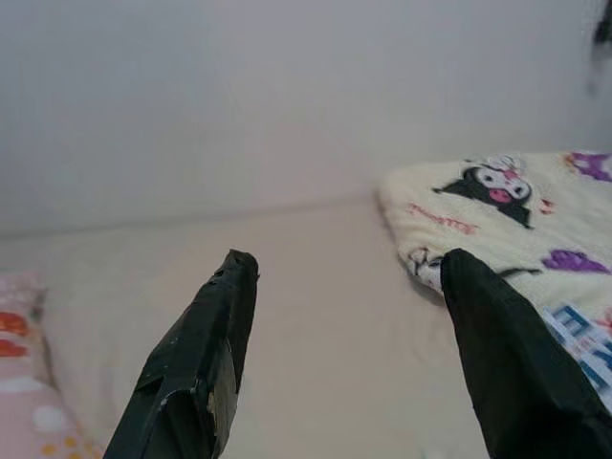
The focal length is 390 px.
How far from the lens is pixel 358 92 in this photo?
0.92 m

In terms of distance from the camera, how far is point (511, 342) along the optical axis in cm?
7.0

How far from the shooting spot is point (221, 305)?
0.255 feet

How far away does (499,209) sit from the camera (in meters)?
0.83

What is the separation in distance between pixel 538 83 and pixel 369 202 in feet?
1.63

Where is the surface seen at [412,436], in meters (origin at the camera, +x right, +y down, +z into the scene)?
(0.129, 0.258, 0.483)

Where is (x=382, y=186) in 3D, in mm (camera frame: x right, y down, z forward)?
(183, -103, 961)

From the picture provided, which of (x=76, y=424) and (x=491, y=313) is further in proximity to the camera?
(x=76, y=424)

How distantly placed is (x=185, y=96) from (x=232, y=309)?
923 millimetres

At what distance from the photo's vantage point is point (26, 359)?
1.633 ft

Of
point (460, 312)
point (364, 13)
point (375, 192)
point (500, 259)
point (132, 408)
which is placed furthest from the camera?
point (375, 192)

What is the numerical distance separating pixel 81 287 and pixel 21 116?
0.43 meters

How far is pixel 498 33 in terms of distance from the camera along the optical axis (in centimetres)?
88.3

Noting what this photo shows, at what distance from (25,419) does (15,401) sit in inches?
1.22

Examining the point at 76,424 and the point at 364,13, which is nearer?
the point at 76,424

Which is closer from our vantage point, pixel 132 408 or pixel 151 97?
pixel 132 408

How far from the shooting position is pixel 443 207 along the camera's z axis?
83.9cm

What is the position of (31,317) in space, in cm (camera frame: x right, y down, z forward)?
(-44.5, 14.3, 62.3)

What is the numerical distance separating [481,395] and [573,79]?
1.13 meters

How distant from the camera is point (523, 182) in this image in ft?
2.91

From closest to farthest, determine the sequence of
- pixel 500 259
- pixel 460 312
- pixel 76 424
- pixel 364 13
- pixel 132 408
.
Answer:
pixel 132 408
pixel 460 312
pixel 76 424
pixel 500 259
pixel 364 13

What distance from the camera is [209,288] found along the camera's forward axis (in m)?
0.08

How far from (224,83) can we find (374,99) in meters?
0.35
